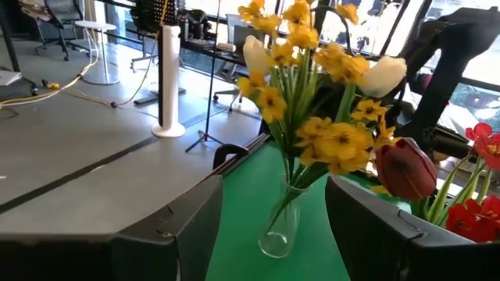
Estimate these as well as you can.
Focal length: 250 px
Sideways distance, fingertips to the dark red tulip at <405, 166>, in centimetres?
9.4 cm right.
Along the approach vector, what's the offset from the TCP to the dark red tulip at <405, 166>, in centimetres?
5.9 cm.
